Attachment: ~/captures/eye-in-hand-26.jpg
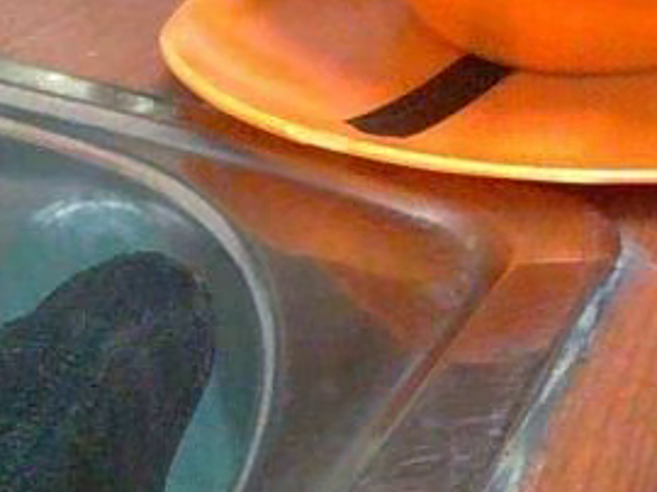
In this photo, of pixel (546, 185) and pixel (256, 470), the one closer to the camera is pixel (256, 470).
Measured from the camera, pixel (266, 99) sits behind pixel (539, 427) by 8.3 cm.
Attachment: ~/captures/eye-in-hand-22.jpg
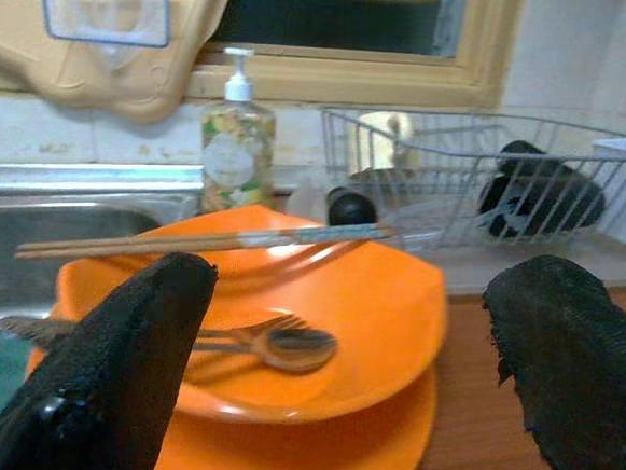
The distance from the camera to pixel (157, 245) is 25.7 cm.
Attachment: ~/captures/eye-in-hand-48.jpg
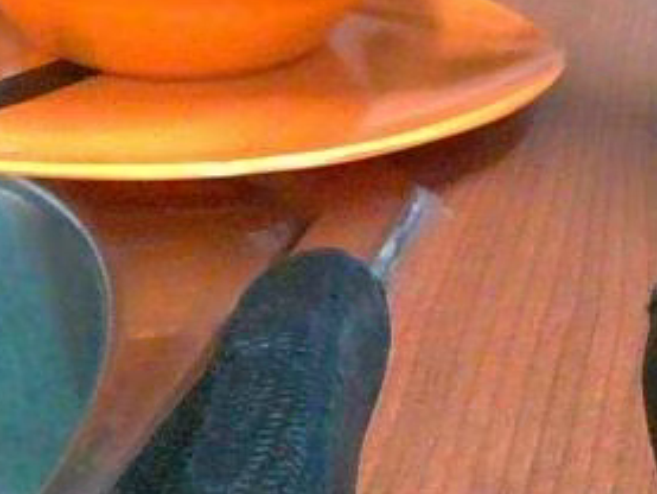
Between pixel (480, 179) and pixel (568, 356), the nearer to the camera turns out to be pixel (568, 356).
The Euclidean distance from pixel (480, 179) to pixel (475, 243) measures 3.0 cm.
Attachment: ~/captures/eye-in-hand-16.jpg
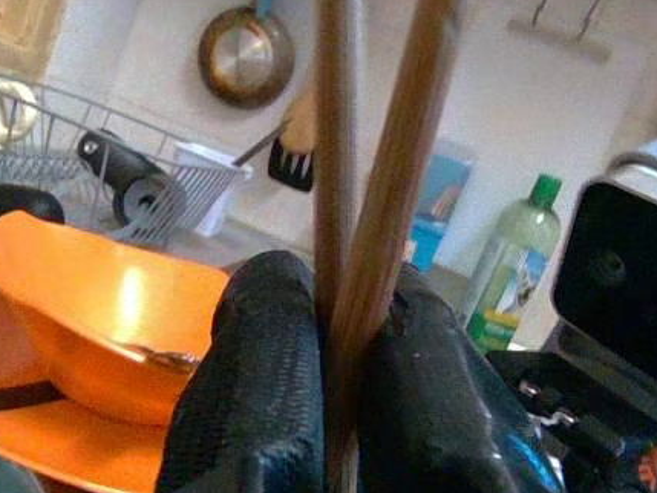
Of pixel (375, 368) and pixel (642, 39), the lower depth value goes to pixel (375, 368).
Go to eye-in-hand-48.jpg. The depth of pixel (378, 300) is 9.8 cm.
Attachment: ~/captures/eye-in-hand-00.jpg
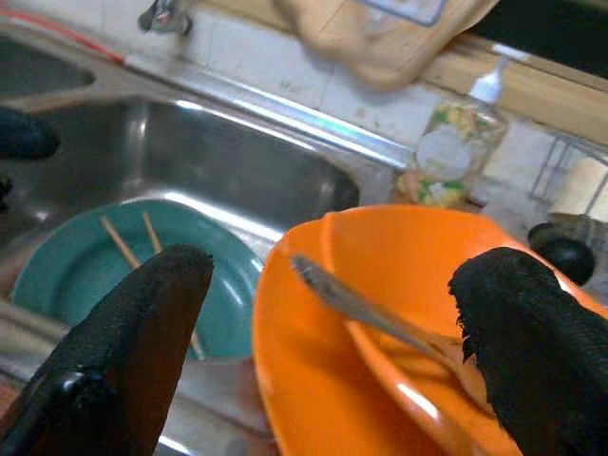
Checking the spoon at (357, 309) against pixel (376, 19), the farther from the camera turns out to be pixel (376, 19).
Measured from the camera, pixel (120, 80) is 53.5 cm away.
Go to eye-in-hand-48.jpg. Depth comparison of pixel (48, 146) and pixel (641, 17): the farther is pixel (641, 17).
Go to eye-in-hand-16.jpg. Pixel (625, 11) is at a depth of 79.3 cm.
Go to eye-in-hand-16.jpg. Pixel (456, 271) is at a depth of 86.5 cm.
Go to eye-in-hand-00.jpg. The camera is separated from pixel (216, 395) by 17.8 cm.
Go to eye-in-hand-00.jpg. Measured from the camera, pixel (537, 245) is 34.9 cm away.
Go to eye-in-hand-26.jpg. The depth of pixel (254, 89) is 24.9 cm.
